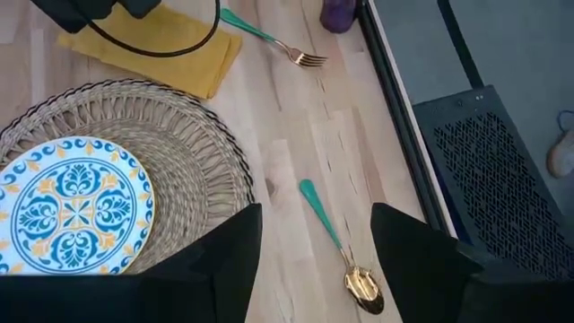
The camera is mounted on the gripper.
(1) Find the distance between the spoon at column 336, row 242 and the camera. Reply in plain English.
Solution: The camera is separated from the spoon at column 336, row 242 by 16.4 in.
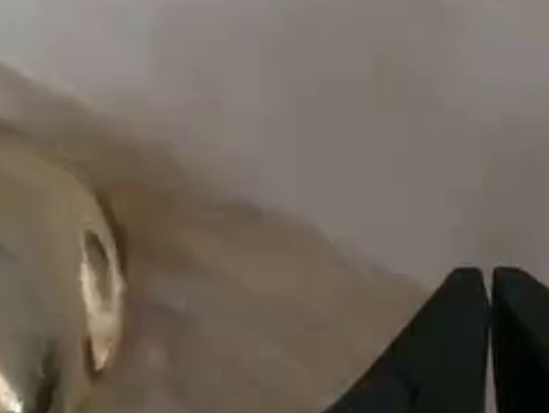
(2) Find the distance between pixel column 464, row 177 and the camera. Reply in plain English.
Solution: The camera is separated from pixel column 464, row 177 by 4.2 in.
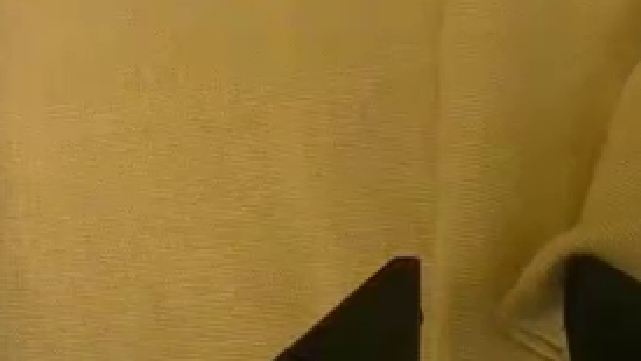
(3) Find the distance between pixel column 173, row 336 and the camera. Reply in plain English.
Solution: The camera is separated from pixel column 173, row 336 by 5.8 in.
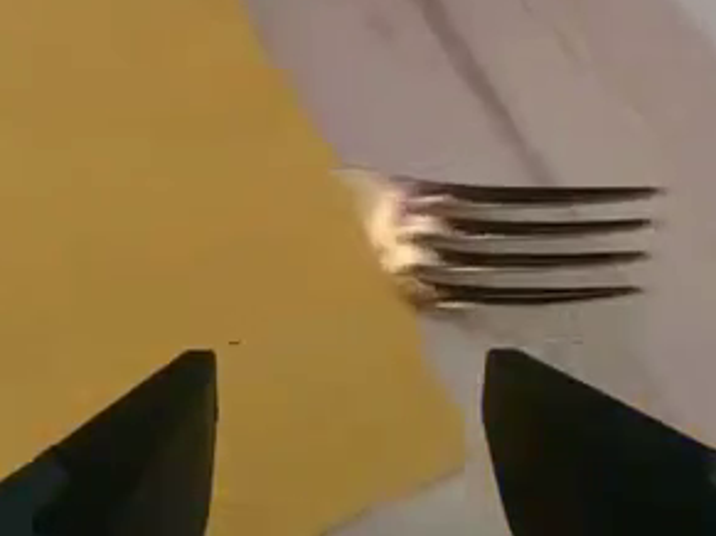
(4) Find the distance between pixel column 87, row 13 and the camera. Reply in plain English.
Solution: The camera is separated from pixel column 87, row 13 by 7.4 in.
